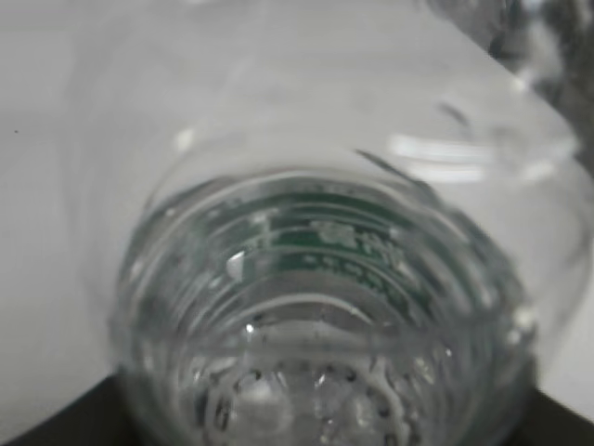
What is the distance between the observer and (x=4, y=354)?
0.611 ft

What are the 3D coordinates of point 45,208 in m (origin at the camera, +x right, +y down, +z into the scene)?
(-0.127, 0.000, 0.233)

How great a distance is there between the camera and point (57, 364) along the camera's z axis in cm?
18.6

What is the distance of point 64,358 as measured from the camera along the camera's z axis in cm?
18.8

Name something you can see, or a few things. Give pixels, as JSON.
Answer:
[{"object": "bottle", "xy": [325, 306]}]

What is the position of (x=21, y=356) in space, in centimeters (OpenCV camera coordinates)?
(-11.1, 6.0, 18.6)

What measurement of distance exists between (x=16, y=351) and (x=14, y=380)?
1.2cm

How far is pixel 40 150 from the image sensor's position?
0.827ft

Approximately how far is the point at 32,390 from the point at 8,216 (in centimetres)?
9.2

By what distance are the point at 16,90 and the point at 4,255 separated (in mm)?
113

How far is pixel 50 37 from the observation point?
29.7 centimetres

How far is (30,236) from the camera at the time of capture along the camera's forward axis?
223 millimetres

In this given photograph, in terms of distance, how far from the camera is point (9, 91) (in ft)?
0.90

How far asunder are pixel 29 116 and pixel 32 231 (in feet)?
0.26

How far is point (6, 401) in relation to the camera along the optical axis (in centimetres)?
17.5
